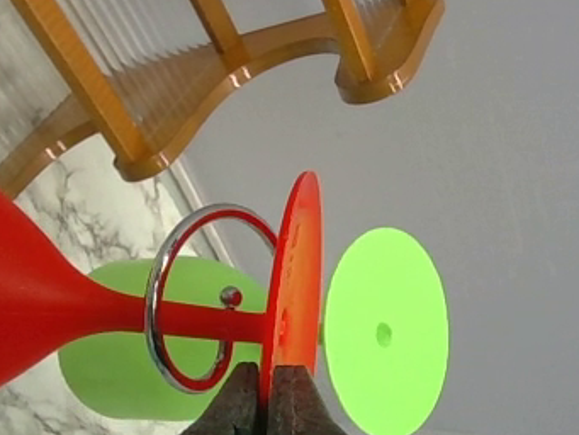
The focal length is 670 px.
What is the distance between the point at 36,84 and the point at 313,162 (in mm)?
235

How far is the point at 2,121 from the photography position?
498mm

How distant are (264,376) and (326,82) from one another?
0.45 meters

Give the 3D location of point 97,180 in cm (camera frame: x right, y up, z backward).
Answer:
(-16.1, 3.0, -56.9)

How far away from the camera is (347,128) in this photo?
57.1cm

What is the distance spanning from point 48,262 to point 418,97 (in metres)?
0.41

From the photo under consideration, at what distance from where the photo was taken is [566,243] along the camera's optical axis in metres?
0.55

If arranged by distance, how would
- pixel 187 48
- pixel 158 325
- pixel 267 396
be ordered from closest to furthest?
pixel 267 396, pixel 158 325, pixel 187 48

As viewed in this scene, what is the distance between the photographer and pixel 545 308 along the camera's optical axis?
1.941 ft

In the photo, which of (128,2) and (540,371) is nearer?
(128,2)

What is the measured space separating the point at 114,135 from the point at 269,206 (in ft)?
0.95

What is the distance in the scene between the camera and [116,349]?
0.967 feet

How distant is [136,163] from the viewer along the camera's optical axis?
0.39 m

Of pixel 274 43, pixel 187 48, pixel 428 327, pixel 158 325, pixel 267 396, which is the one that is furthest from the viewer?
pixel 187 48

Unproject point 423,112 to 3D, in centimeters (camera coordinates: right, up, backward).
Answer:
(10.5, 8.1, -53.4)

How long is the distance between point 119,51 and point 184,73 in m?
0.10

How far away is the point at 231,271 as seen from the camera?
31.7cm

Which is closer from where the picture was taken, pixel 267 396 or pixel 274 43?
pixel 267 396

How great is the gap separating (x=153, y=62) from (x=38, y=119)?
0.10m

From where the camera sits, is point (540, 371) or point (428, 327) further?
point (540, 371)

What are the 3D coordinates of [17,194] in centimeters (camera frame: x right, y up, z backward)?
(-18.3, 1.5, -45.7)

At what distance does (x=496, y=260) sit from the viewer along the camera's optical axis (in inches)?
23.04

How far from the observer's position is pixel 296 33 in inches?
17.10
